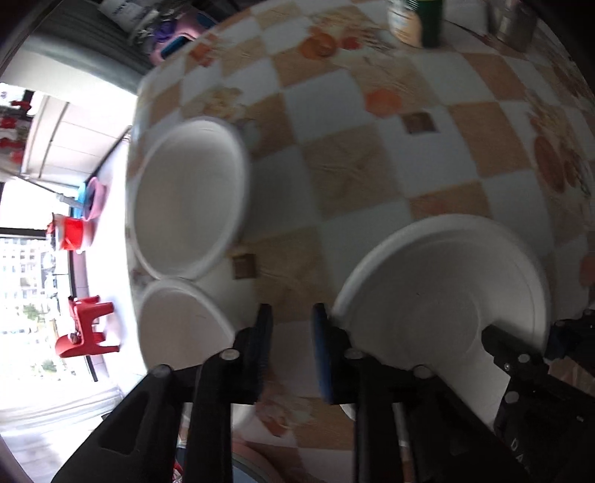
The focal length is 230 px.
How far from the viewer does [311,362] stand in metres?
0.16

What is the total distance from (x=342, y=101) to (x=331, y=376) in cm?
18.7

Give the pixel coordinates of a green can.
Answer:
(416, 18)

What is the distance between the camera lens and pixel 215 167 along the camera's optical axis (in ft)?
0.63

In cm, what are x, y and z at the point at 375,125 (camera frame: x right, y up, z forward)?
(6.2, 9.6, 14.4)

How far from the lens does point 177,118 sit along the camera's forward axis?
8.60 inches

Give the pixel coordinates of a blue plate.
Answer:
(245, 472)

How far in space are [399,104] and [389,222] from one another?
0.10 metres

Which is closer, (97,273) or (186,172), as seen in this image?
(186,172)

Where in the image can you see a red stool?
(84, 330)

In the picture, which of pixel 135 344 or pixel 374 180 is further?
pixel 135 344

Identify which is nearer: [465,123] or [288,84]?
[465,123]

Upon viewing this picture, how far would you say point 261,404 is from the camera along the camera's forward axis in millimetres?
174

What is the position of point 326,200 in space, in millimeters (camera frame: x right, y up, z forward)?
(24, 37, 157)

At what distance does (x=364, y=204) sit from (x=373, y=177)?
2.1cm

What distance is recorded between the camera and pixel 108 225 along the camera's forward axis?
4.096 feet

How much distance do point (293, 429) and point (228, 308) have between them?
0.13m

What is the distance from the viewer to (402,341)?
13.0cm

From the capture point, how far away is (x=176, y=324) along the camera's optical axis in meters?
0.19

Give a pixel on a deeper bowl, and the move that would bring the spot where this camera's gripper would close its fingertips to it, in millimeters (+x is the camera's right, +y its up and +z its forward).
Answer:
(185, 196), offset (-104, 90, 71)

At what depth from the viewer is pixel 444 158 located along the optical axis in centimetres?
12.5
